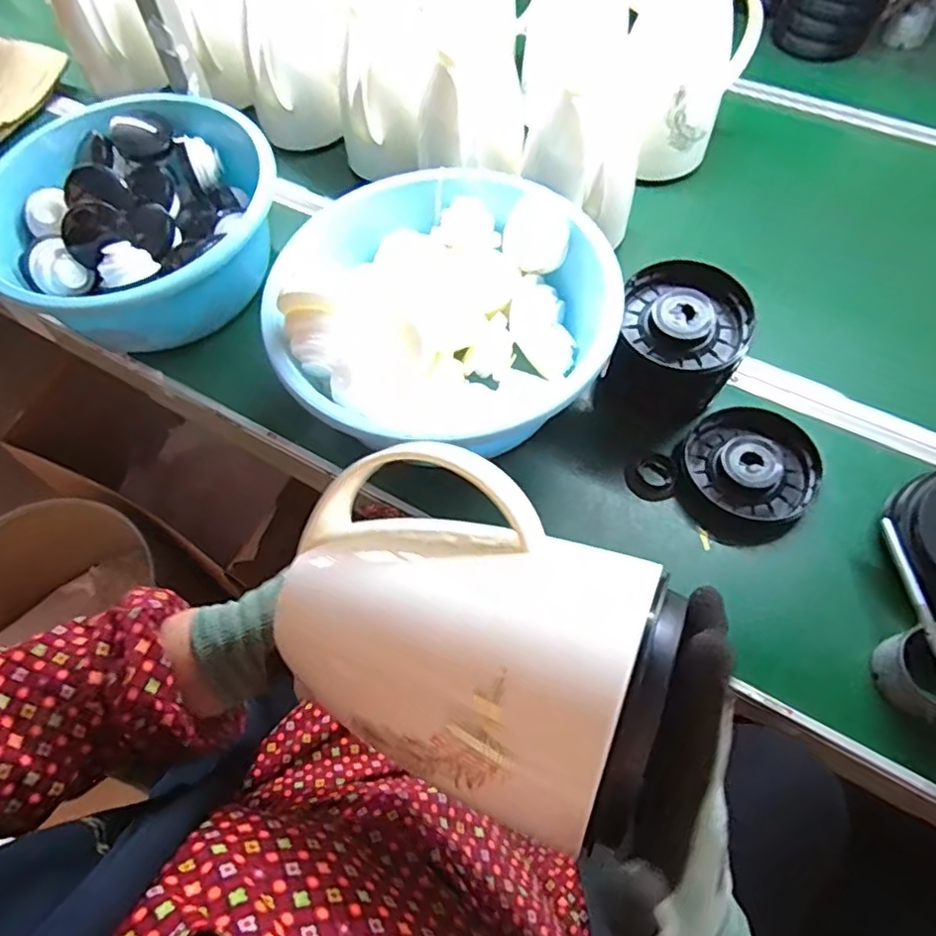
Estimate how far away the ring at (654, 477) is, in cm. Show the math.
Opposite edges: (624, 477), (677, 477)
Real size ≈ 6.0 cm
Size in the image = 677 - 624 = 53 px
Focal length ≈ 600 px
Depth = focal length × real size / size in the image = 600 × 6.0 / 53 = 67.9 cm
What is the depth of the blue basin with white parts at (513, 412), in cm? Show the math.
Opposite edges: (260, 308), (624, 308)
Real size ≈ 41.7 cm
Size in the image = 624 - 260 = 364 px
Depth = focal length × real size / size in the image = 600 × 41.7 / 364 = 68.7 cm
